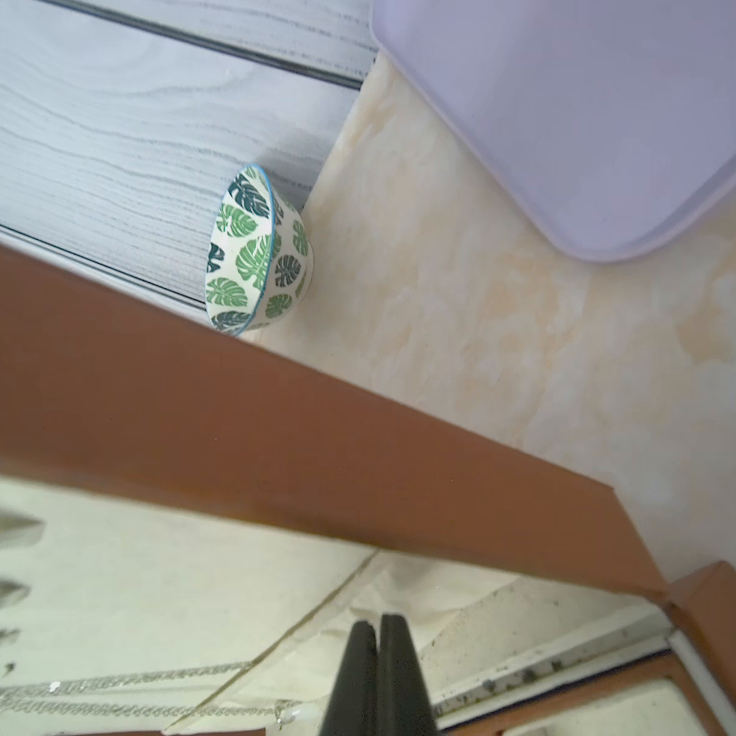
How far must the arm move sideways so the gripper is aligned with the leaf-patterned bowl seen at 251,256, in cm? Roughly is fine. 11 left
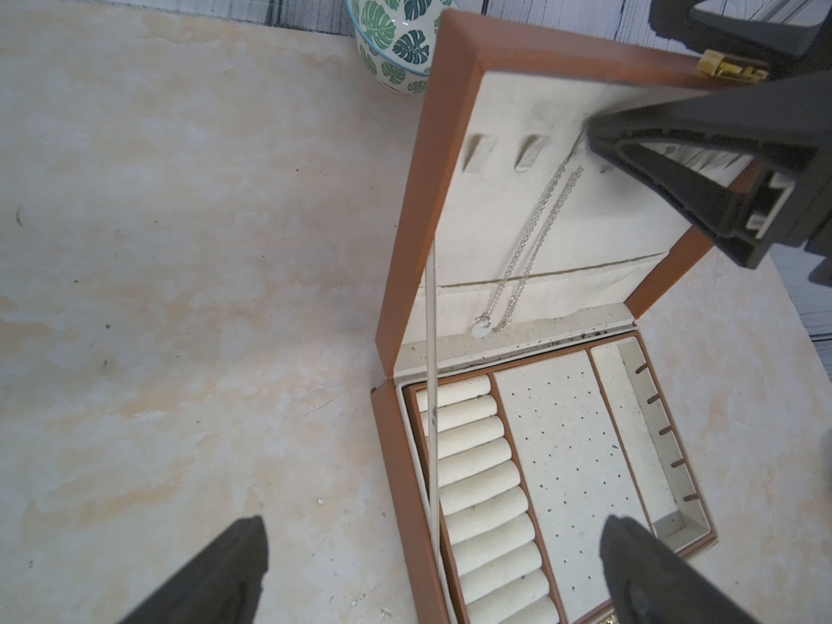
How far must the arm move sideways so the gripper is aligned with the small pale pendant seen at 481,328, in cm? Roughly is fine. 4 right
